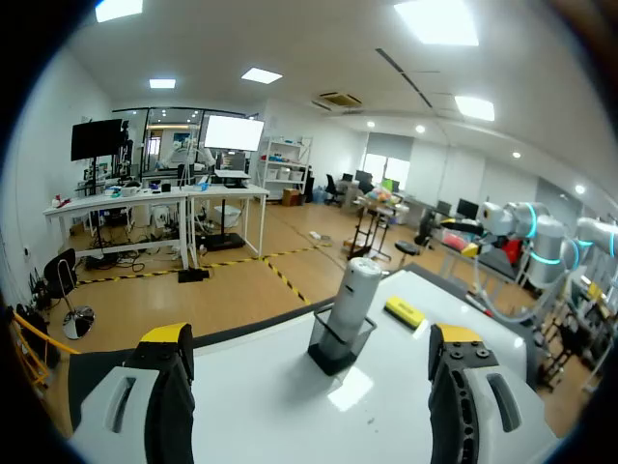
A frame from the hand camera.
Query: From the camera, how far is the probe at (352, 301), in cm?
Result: Estimated at 25.7 cm.
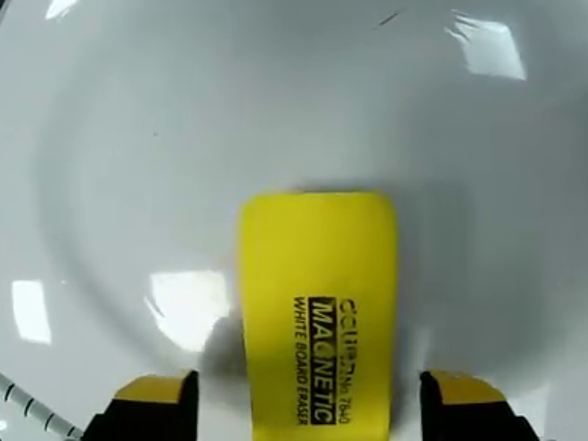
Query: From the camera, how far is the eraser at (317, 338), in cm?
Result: Estimated at 9.6 cm.
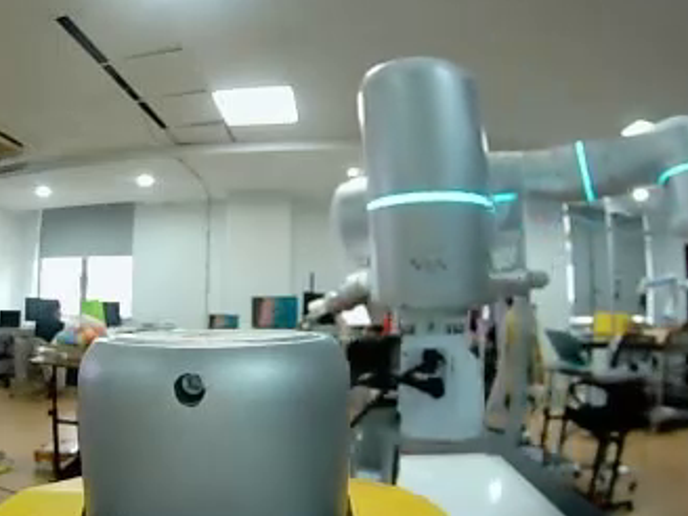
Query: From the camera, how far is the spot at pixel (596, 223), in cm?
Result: Estimated at 487.9 cm.
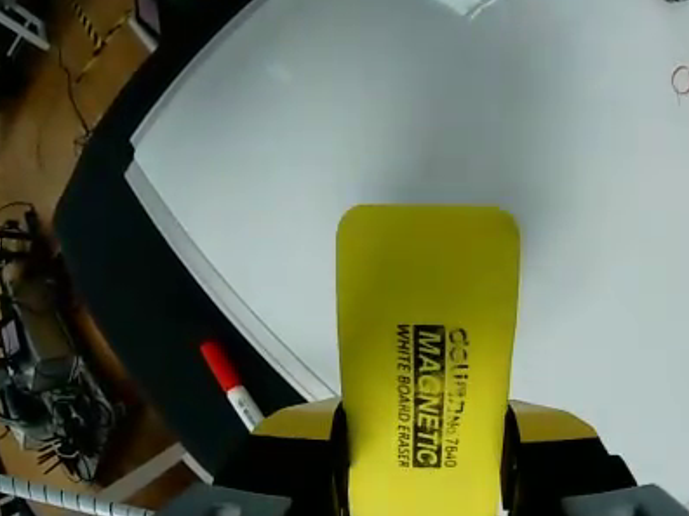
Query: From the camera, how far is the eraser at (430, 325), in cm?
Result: Estimated at 9.3 cm.
